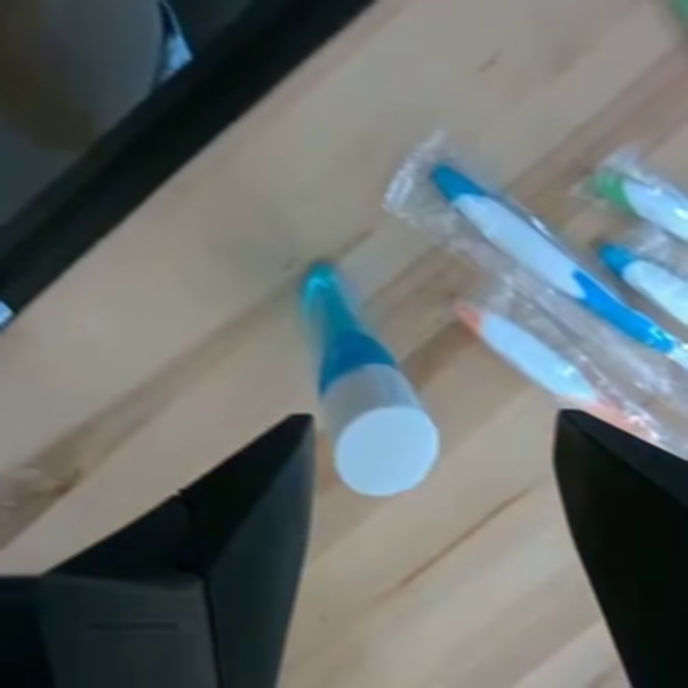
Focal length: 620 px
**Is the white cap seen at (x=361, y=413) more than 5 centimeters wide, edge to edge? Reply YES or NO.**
NO

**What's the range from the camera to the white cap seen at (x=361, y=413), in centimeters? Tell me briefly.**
Around 12.2 centimeters.

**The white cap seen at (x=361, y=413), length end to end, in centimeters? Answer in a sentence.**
I make the white cap seen at (x=361, y=413) about 2.7 centimeters.

